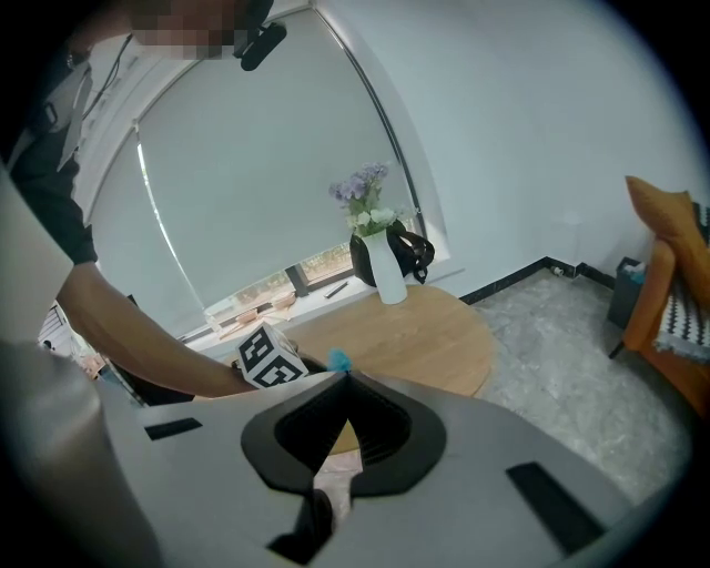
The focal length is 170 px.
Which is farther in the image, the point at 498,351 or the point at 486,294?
the point at 486,294

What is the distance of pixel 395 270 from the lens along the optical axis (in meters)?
0.510

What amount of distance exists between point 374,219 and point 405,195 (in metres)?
0.701

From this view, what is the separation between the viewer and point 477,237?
0.797 meters

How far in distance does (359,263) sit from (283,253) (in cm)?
52.2

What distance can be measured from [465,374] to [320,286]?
1031mm

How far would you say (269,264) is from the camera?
1.027 m

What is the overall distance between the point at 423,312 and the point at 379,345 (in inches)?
6.21

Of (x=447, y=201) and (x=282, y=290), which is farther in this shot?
(x=282, y=290)

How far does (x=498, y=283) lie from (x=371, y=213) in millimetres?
1082

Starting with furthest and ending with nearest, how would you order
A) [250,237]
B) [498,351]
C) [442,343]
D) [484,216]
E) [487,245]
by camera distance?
[250,237], [487,245], [484,216], [498,351], [442,343]

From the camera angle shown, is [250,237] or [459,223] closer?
[459,223]

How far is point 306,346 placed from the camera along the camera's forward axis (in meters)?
0.515

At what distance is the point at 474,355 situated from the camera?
0.888 feet

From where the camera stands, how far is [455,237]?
79.4 centimetres

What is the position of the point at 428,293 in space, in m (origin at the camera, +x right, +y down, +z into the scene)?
(0.252, 0.019, 0.518)

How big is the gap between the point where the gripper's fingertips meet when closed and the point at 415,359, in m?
0.280

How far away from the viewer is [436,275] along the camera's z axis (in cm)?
88.0

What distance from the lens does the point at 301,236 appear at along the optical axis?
98.2 centimetres

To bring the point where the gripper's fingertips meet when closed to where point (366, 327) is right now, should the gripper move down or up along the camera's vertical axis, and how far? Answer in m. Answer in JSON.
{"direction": "down", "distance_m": 0.066}

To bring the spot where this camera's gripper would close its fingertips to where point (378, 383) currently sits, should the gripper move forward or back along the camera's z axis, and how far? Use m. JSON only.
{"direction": "back", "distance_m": 0.020}

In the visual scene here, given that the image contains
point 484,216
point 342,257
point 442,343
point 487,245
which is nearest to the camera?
point 442,343

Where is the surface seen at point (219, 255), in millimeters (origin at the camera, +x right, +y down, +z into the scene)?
(-903, -220, 966)

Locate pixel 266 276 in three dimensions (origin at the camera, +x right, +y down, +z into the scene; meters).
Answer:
(-0.566, -0.074, 1.056)

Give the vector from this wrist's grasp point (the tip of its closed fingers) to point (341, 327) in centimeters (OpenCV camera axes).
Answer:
(-2.6, 7.8, 43.1)

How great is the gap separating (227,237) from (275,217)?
0.362 metres

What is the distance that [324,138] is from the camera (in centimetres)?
76.1
